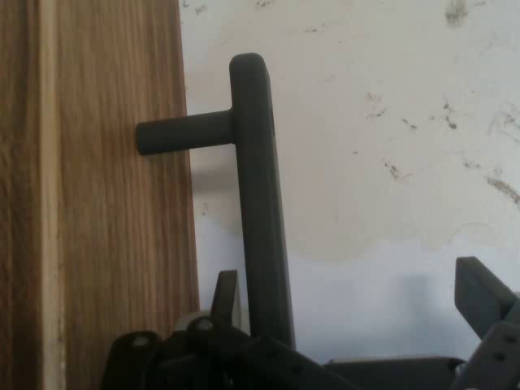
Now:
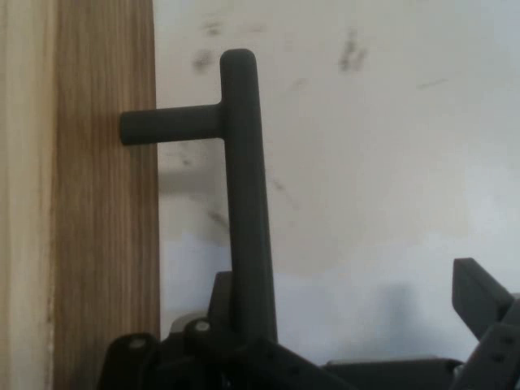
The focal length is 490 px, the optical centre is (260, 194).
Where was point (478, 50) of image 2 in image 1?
out of view
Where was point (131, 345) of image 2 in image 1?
on the gripper
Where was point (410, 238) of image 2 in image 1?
out of view
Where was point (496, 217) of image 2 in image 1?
out of view
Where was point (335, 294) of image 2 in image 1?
out of view
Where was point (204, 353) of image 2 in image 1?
on the gripper
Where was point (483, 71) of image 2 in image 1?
out of view
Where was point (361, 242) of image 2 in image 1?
out of view
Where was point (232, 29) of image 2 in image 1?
out of view
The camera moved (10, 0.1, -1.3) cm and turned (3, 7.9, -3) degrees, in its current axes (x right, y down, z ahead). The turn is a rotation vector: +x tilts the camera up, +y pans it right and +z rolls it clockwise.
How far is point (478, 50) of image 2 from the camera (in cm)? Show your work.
Same point in image 1: out of view, so can't triangulate
Depth ≈ 26.1 cm
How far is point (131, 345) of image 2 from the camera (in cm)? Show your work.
Same point in image 1: it moves with the camera, so can't triangulate
Depth ≈ 11.7 cm
